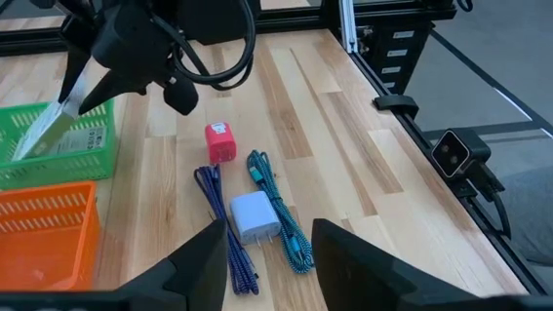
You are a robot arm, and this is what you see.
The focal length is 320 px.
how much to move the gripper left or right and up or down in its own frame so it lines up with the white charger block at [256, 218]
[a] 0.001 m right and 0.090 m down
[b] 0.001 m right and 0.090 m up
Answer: [a] 0.001 m right and 0.090 m down
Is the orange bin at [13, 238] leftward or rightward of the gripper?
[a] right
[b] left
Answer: [b] left
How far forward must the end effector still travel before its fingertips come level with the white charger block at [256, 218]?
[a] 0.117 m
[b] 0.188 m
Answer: [b] 0.188 m
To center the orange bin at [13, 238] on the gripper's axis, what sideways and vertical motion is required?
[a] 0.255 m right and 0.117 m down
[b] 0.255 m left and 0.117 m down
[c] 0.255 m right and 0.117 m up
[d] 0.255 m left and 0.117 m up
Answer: [b] 0.255 m left and 0.117 m down
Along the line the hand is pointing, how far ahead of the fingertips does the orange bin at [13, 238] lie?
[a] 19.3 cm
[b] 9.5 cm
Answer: [a] 19.3 cm
